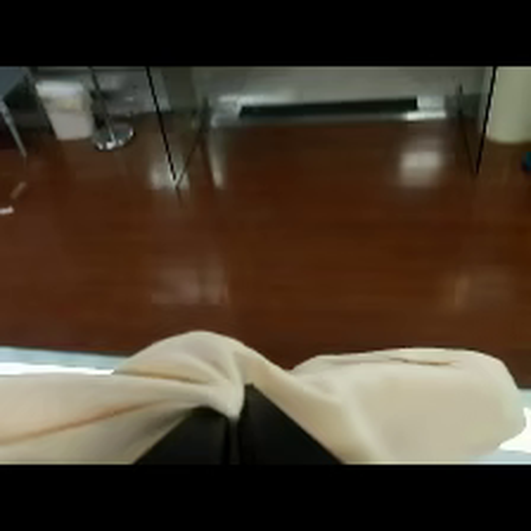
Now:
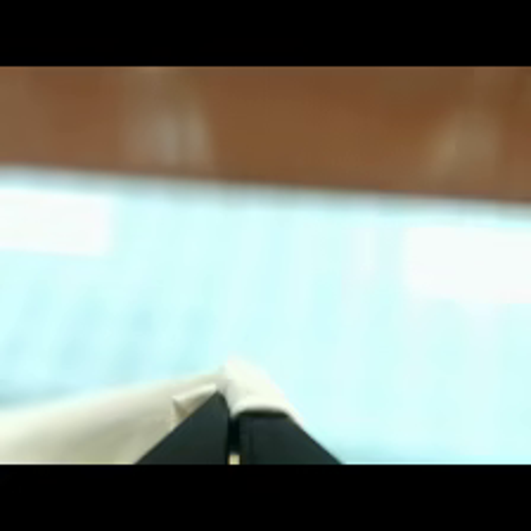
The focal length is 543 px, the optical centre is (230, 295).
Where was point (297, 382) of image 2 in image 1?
out of view
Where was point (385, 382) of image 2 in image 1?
out of view
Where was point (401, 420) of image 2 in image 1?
out of view
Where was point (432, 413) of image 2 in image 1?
out of view
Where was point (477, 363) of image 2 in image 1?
out of view
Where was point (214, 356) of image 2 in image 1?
out of view
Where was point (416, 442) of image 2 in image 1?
out of view
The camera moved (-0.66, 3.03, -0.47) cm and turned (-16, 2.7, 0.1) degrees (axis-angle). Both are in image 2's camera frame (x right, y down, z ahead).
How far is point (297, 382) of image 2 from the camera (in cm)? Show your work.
In image 1: out of view, so can't triangulate
Estimated depth ≈ 65.0 cm
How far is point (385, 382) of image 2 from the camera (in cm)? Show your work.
In image 1: out of view, so can't triangulate
Estimated depth ≈ 63.9 cm
